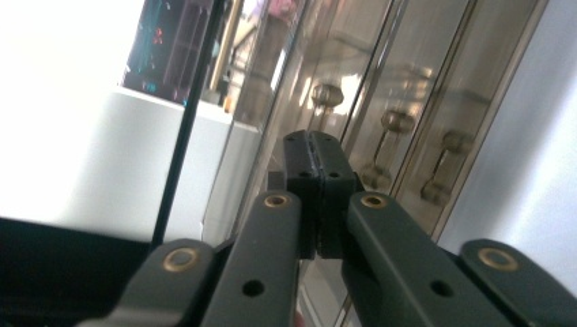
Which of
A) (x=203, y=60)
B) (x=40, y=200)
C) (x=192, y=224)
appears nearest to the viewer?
(x=203, y=60)

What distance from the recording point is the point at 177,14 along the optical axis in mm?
1276

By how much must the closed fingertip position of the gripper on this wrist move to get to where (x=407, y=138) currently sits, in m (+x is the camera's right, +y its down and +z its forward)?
(0.043, -0.018, 0.019)

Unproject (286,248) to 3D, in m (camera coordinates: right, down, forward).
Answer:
(0.000, 0.018, 0.062)

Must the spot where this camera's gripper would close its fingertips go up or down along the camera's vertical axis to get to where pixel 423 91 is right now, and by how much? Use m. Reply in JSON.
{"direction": "up", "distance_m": 0.038}

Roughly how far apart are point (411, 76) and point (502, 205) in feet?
0.23

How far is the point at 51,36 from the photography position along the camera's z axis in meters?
1.09

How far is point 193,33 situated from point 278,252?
4.785ft

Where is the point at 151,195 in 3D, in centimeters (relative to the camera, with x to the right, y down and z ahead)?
(-58.1, 14.0, 126.1)

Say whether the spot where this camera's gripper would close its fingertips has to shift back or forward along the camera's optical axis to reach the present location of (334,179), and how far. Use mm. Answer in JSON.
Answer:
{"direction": "back", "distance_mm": 26}

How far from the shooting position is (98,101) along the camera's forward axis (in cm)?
118.2

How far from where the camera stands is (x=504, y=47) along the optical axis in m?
0.13

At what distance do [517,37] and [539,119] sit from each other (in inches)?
1.55

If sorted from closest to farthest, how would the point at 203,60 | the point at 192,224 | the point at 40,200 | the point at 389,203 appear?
the point at 389,203 < the point at 203,60 < the point at 40,200 < the point at 192,224

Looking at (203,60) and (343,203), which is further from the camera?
(203,60)

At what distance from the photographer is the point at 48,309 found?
110.9 centimetres

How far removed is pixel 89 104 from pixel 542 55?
1.39m

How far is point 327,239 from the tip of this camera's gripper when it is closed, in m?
0.03

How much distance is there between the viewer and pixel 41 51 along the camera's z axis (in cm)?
108.6

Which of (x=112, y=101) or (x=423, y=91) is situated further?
(x=112, y=101)

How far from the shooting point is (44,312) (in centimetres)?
110.5

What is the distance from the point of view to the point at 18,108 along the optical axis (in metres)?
1.08

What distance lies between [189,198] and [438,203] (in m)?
1.37

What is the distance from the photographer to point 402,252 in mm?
60

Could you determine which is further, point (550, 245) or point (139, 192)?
point (139, 192)

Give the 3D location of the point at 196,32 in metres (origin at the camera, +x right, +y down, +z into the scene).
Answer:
(-0.409, -0.592, 1.326)

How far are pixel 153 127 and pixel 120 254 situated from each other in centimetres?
54.3
